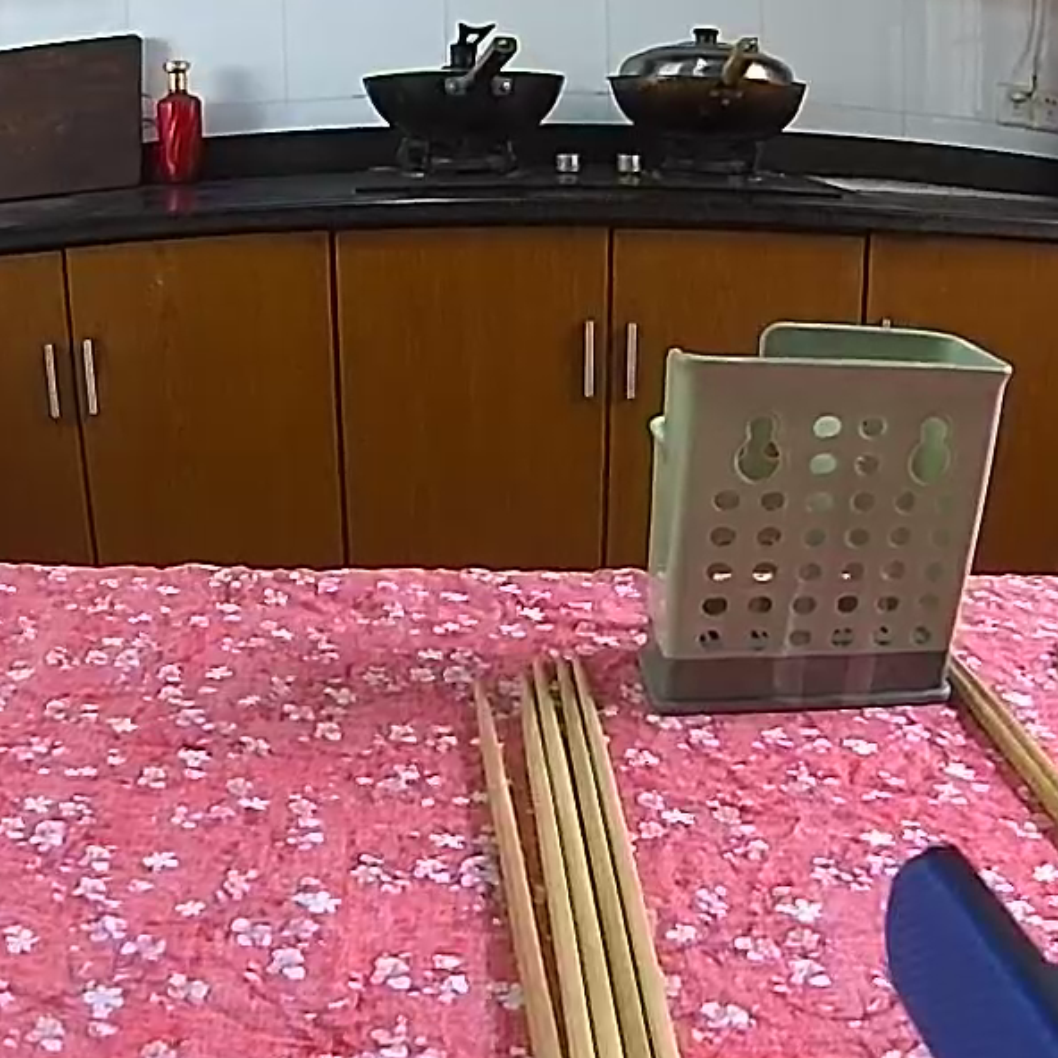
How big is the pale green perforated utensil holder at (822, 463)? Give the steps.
Real span: about 15.7 cm
Opposite edges: (818, 707), (833, 326)
Apparent span = sqrt((833 - 818)^2 + (707 - 326)^2) = 381 px
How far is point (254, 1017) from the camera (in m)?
0.278
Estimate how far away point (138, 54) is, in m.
1.827
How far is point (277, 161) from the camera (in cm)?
194.1
